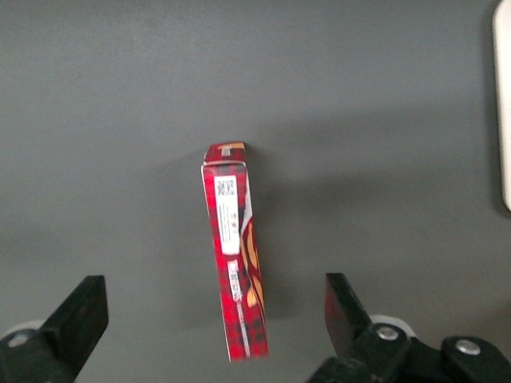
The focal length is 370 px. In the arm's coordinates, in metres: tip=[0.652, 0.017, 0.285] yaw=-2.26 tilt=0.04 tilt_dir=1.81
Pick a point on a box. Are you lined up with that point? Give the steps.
Box: pixel (223, 168)
Going straight down, the gripper lands at: (229, 181)
Gap right in the image ~ -0.005 m
Gap up in the image ~ 0.011 m
Image right, in the arm's axes = (cos(yaw), sin(yaw)) = (cos(-2.26), sin(-2.26)) = (-0.636, -0.772)
Image up, in the arm's axes = (-sin(yaw), cos(yaw)) = (0.772, -0.636)
Move = gap right * image right + gap up * image up = -0.005 * (-0.636, -0.772) + 0.011 * (0.772, -0.636) = (0.012, -0.003) m
Goal = tip + move = (0.652, 0.017) + (0.012, -0.003) = (0.664, 0.014) m
Distance to move = sqrt(0.012**2 + (-0.003)**2) = 0.012 m
Lined up (within 0.02 m)? 0.012 < 0.02, so yes
